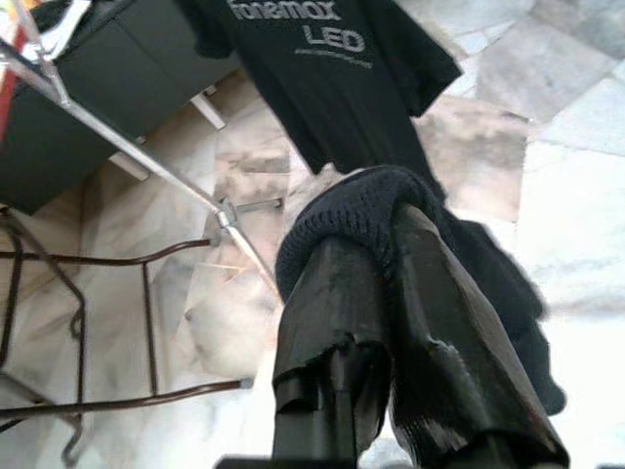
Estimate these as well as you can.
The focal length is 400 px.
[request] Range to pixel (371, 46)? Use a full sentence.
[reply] From the viewpoint of this photo, pixel (371, 46) is 20.3 inches away.
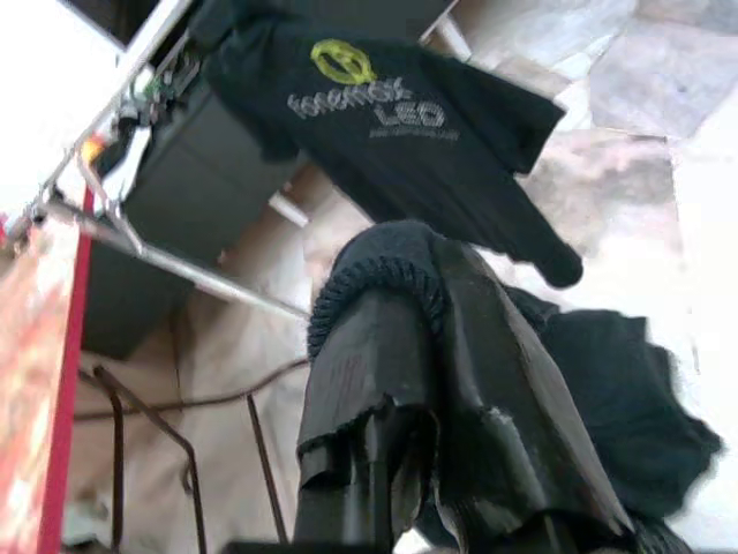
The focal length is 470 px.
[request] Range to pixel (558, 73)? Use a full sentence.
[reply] From the viewpoint of this photo, pixel (558, 73) is 47.6 inches away.
